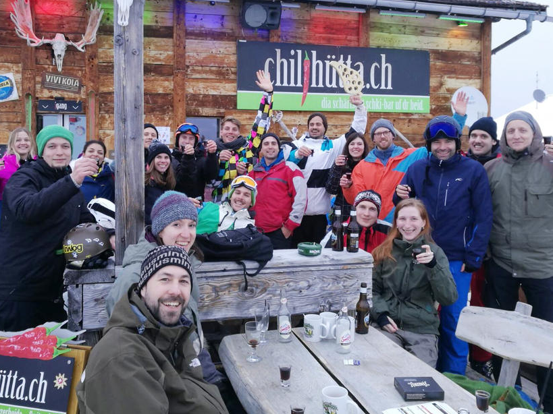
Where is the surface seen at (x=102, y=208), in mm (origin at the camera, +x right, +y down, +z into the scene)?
(-1408, 14, 3484)

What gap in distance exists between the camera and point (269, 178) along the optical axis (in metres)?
5.02

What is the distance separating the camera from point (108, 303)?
102 inches

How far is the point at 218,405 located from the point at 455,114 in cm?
452

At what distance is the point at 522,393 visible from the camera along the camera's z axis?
3.67m

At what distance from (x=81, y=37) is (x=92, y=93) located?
100cm

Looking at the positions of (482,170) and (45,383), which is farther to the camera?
(482,170)

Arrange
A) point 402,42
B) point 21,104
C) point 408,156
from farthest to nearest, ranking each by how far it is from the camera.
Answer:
point 402,42
point 21,104
point 408,156

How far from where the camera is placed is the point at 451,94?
381 inches

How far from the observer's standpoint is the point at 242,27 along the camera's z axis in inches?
329

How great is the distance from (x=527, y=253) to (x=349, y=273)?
1634mm

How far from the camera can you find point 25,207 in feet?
9.34

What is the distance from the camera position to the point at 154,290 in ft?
7.37

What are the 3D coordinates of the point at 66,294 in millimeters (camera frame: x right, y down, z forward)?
(-1617, 679, 3309)

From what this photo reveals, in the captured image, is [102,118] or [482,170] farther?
[102,118]

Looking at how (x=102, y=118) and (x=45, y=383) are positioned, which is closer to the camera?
(x=45, y=383)

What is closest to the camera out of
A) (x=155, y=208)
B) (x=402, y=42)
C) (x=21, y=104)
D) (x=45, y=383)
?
(x=45, y=383)

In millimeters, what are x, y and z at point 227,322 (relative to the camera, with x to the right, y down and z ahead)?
(-433, 1013, 3825)

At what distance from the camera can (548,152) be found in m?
3.69

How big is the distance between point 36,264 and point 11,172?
99.1 inches

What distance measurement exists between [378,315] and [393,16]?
771 centimetres

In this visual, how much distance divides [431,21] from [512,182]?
6.70m

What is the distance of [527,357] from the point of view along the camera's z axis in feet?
9.44
